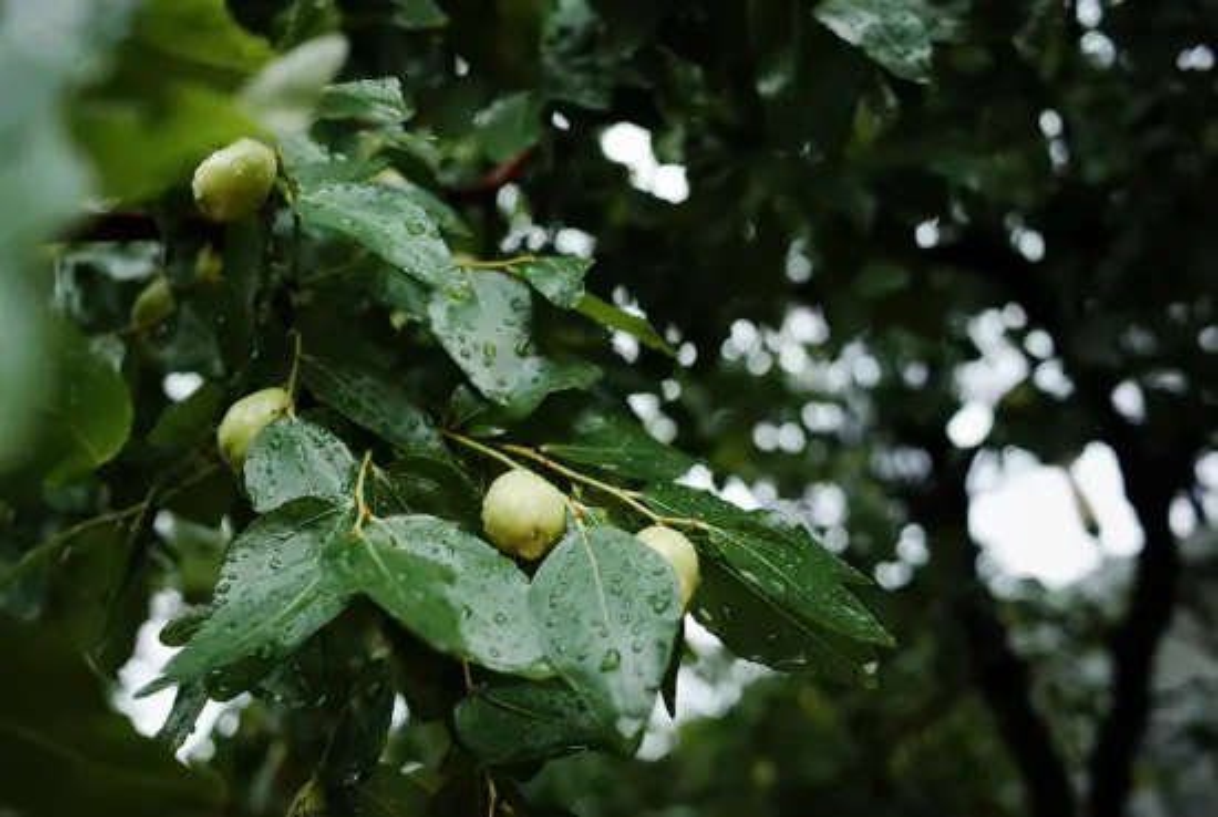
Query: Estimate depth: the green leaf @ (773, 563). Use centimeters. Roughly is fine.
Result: Approximately 52 cm.
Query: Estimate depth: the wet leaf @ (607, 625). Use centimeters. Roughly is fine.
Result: Approximately 48 cm.
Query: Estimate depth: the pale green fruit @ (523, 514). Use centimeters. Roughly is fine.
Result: Approximately 52 cm.
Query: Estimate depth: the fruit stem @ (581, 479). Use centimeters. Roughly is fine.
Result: Approximately 54 cm.
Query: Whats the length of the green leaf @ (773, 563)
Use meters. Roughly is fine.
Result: Approximately 0.07 m.
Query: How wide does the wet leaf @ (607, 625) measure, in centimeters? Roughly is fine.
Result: Approximately 3 cm.
